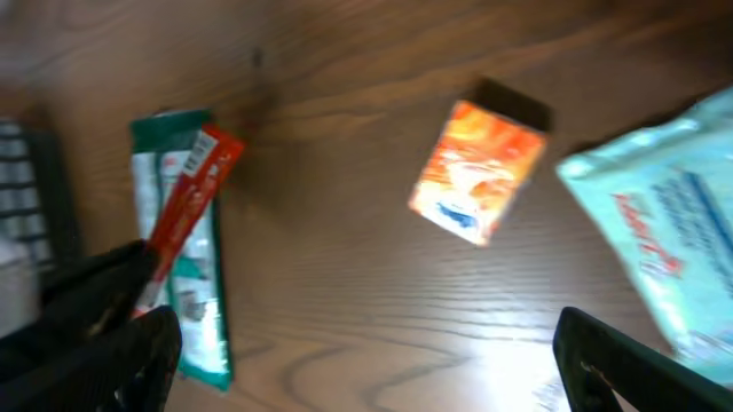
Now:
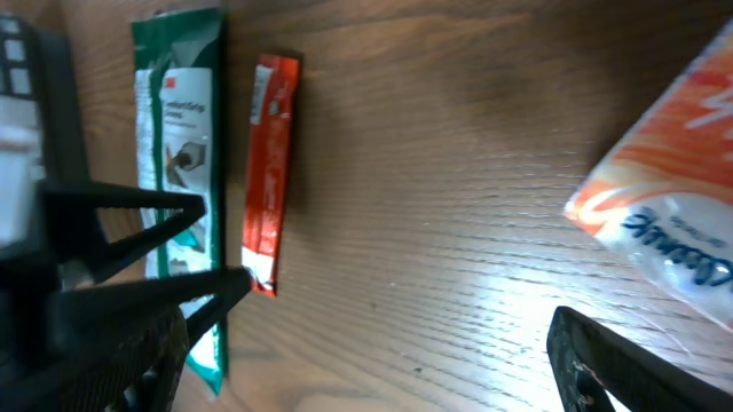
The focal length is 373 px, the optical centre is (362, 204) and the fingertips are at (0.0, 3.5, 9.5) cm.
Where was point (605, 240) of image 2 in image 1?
[426, 215]
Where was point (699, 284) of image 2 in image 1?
[463, 226]
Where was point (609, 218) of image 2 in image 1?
[426, 205]
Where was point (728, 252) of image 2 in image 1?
[467, 211]
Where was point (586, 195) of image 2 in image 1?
[414, 196]
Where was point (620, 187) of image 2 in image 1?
[426, 191]
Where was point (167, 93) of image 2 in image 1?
[167, 169]
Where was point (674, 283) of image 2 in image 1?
[455, 227]
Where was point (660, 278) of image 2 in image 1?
[451, 226]
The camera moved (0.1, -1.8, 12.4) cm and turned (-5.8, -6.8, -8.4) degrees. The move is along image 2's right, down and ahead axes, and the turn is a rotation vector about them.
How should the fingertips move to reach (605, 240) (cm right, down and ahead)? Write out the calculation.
In image 1: (426, 215)
Lens distortion: small
Without the rotation = (426, 215) rotated by (5.8, 6.8, 8.4) degrees = (473, 190)
Disparity in x = 473 - 605 = -132 px
Pixels from centre = 473 - 362 = 111 px
Depth = (focal length * move right - pixels from centre * move ahead) / disparity = (373 * 0.1 - 111 * 12.4) / (-132) = (37.3 - 1376.4) / (-132) = -1339.1 / (-132) = 10.1 cm
Right of the camera = (x - centre x) * depth / focal length = (605 - 362) * 10.1 / 373 = 6.6 cm
Down from the camera = (y - centre y) * depth / focal length = (240 - 204) * 10.1 / 373 = 1.0 cm
From the fingertips = (right, down, depth) - fingertips = (6.6, 1.0, 10.1) - (0.0, 3.5, 9.5) = (6.6, -2.5, 0.6) cm
Is that point where the fingertips would close? no
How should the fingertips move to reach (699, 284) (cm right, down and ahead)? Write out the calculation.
In image 1: (463, 226)
Lens distortion: small
Without the rotation = (463, 226) rotated by (5.8, 6.8, 8.4) degrees = (510, 207)
Disparity in x = 510 - 699 = -189 px
Pixels from centre = 510 - 362 = 148 px
Depth = (focal length * move right - pixels from centre * move ahead) / disparity = (373 * 0.1 - 148 * 12.4) / (-189) = (37.3 - 1835.2) / (-189) = -1797.9 / (-189) = 9.5 cm
Right of the camera = (x - centre x) * depth / focal length = (699 - 362) * 9.5 / 373 = 8.6 cm
Down from the camera = (y - centre y) * depth / focal length = (284 - 204) * 9.5 / 373 = 2.0 cm
From the fingertips = (right, down, depth) - fingertips = (8.6, 2.0, 9.5) - (0.0, 3.5, 9.5) = (8.6, -1.5, 0.0) cm
Is that point where the fingertips would close? no
